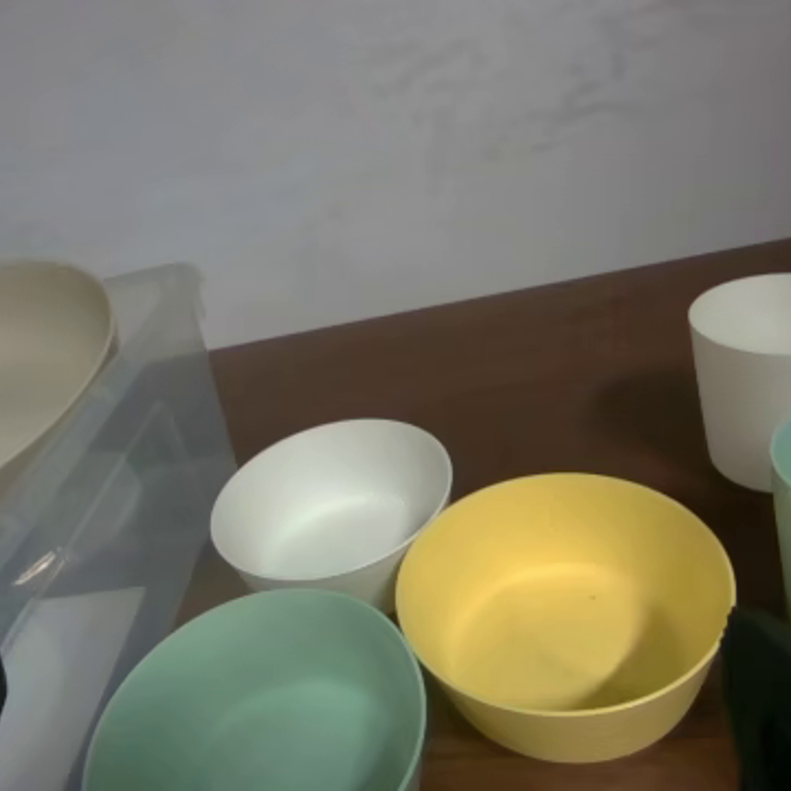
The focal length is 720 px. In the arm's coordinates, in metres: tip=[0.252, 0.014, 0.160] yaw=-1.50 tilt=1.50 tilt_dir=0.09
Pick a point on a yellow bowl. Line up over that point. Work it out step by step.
Yellow bowl: pixel (565, 578)
Where the gripper would land: below the picture
Error right in the picture ≈ 0.058 m
Error up in the picture ≈ 0.172 m
Picture right, in the arm's axes = (cos(yaw), sin(yaw)) = (cos(-1.50), sin(-1.50)) = (0.071, -0.997)
Picture up, in the arm's axes = (-sin(yaw), cos(yaw)) = (0.997, 0.071)
Move = error right × picture right + error up × picture up = 0.058 × (0.071, -0.997) + 0.172 × (0.997, 0.071) = (0.176, -0.046) m
New position = tip + move = (0.252, 0.014) + (0.176, -0.046) = (0.428, -0.032) m
Distance to move = √(0.176² + (-0.046)²) = 0.182 m
Lined up before moving (within 0.02 m)? 0.182 ≥ 0.02, so no
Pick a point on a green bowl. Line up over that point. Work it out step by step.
Green bowl: pixel (269, 704)
Where the gripper would land: below the picture
Error right in the picture ≈ -0.074 m
Error up in the picture ≈ 0.131 m
Picture right, in the arm's axes = (cos(yaw), sin(yaw)) = (cos(-1.50), sin(-1.50)) = (0.071, -0.997)
Picture up, in the arm's axes = (-sin(yaw), cos(yaw)) = (0.997, 0.071)
Move = error right × picture right + error up × picture up = -0.074 × (0.071, -0.997) + 0.131 × (0.997, 0.071) = (0.125, 0.083) m
New position = tip + move = (0.252, 0.014) + (0.125, 0.083) = (0.377, 0.097) m
Distance to move = √(0.125² + 0.083²) = 0.150 m
Lined up before moving (within 0.02 m)? 0.150 ≥ 0.02, so no
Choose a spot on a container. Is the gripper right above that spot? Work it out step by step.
Container: pixel (785, 328)
Where the gripper would land: below the picture
Error right in the picture ≈ 0.191 m
Error up in the picture ≈ 0.252 m
Picture right, in the arm's axes = (cos(yaw), sin(yaw)) = (cos(-1.50), sin(-1.50)) = (0.071, -0.997)
Picture up, in the arm's axes = (-sin(yaw), cos(yaw)) = (0.997, 0.071)
Move = error right × picture right + error up × picture up = 0.191 × (0.071, -0.997) + 0.252 × (0.997, 0.071) = (0.265, -0.173) m
New position = tip + move = (0.252, 0.014) + (0.265, -0.173) = (0.517, -0.159) m
Distance to move = √(0.265² + (-0.173)²) = 0.316 m
Lined up (within 0.02 m)? 0.316 ≥ 0.02, so no
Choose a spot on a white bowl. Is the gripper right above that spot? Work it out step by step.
White bowl: pixel (321, 508)
Where the gripper would land: below the picture
Error right in the picture ≈ -0.056 m
Error up in the picture ≈ 0.254 m
Picture right, in the arm's axes = (cos(yaw), sin(yaw)) = (cos(-1.50), sin(-1.50)) = (0.071, -0.997)
Picture up, in the arm's axes = (-sin(yaw), cos(yaw)) = (0.997, 0.071)
Move = error right × picture right + error up × picture up = -0.056 × (0.071, -0.997) + 0.254 × (0.997, 0.071) = (0.249, 0.074) m
New position = tip + move = (0.252, 0.014) + (0.249, 0.074) = (0.501, 0.088) m
Distance to move = √(0.249² + 0.074²) = 0.260 m
Lined up (within 0.02 m)? 0.260 ≥ 0.02, so no
